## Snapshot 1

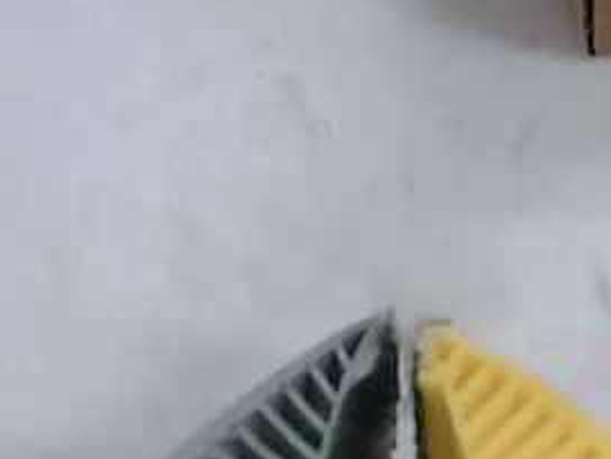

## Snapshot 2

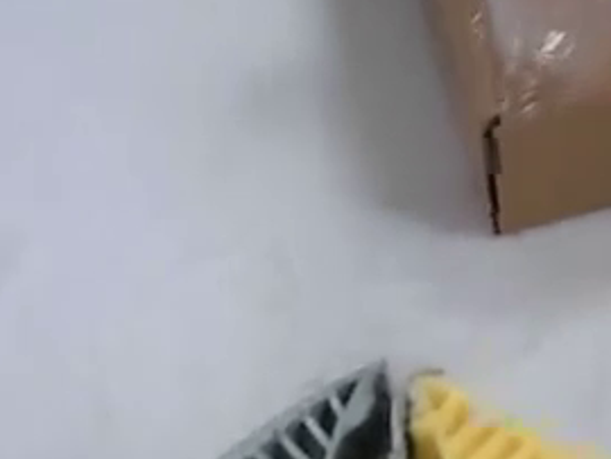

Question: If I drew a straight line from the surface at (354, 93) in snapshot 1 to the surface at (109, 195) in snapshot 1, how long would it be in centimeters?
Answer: 6 cm.

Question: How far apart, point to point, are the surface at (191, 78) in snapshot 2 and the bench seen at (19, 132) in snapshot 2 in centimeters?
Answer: 6 cm.

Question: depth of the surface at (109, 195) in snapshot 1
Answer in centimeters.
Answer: 22 cm.

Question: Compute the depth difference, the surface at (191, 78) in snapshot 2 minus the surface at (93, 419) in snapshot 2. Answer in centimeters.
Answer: 6 cm.

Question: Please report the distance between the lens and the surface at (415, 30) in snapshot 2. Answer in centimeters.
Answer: 38 cm.

